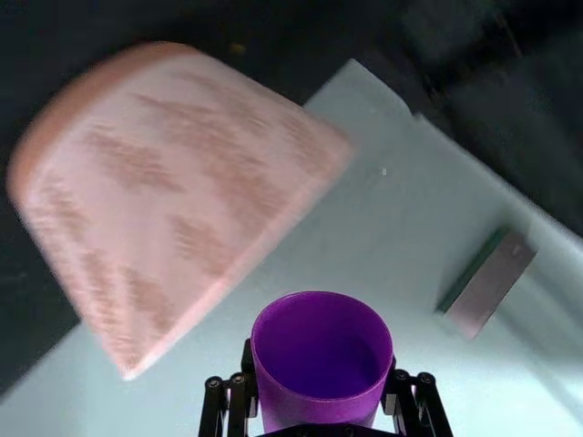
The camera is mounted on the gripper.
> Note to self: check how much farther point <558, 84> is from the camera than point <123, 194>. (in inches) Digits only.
22.2
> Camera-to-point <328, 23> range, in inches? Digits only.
11.0
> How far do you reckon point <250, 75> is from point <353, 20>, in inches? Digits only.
6.6
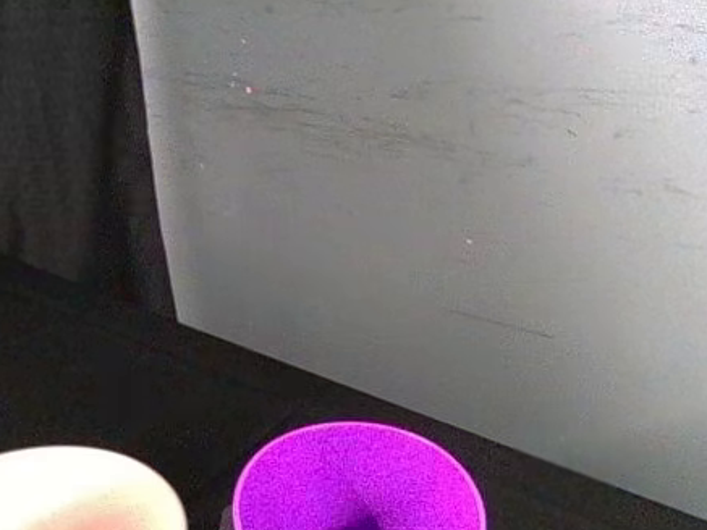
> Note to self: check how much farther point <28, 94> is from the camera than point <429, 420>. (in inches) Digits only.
14.6
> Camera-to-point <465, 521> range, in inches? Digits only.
5.7
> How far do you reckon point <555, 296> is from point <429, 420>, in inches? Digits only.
12.2
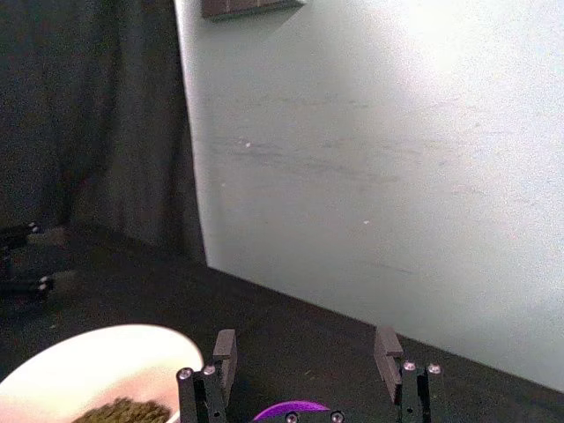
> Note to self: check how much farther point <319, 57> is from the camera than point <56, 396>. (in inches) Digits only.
17.9
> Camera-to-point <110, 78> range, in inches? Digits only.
32.6
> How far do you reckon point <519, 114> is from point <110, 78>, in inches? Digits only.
33.7
